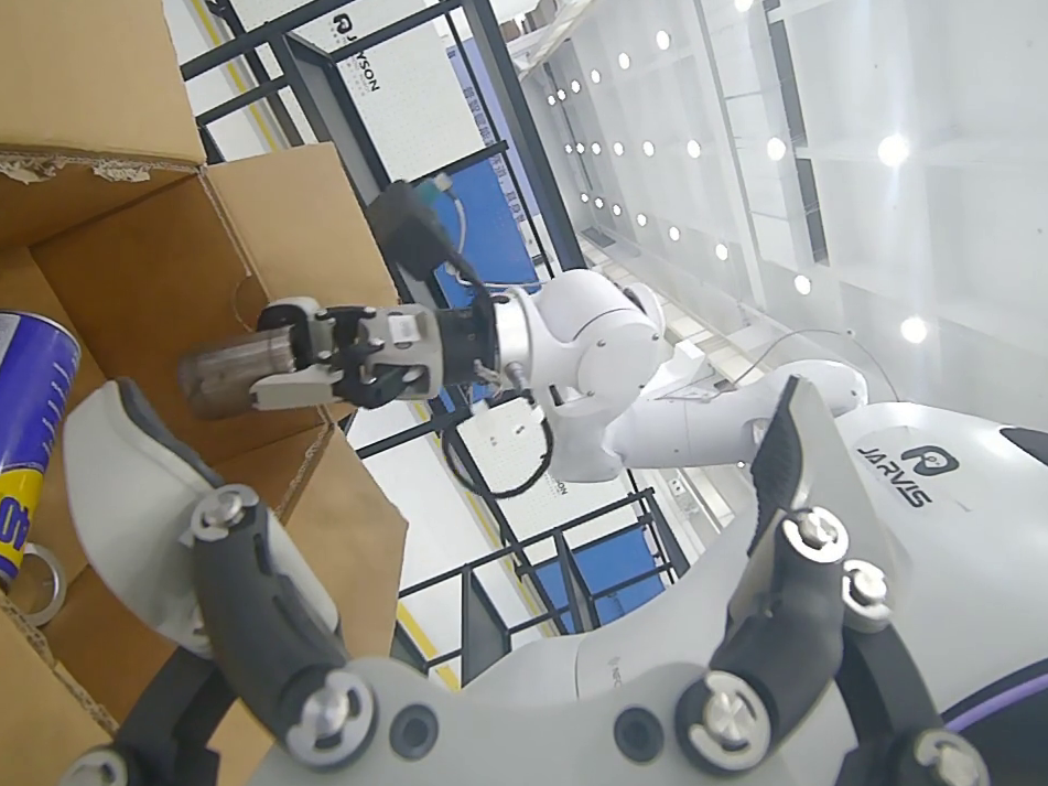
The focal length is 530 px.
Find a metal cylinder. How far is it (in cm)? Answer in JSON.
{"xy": [215, 380], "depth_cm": 32.3}
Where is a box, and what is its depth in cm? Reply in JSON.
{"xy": [29, 162], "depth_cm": 23.3}
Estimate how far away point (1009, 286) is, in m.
3.90
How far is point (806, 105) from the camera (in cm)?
464.2
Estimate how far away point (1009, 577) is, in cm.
30.1
